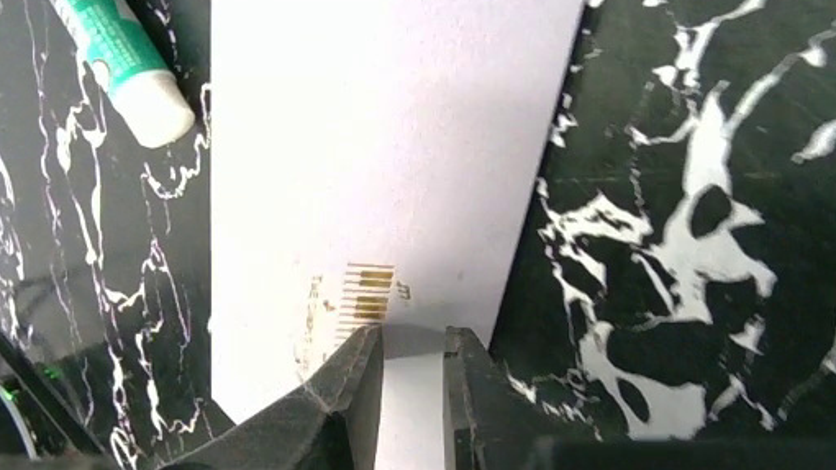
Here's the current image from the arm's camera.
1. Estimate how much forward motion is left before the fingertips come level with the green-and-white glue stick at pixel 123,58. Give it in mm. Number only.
93
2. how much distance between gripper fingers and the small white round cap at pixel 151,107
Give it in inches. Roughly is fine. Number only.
4
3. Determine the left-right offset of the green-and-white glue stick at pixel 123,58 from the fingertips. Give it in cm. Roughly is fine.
left 8
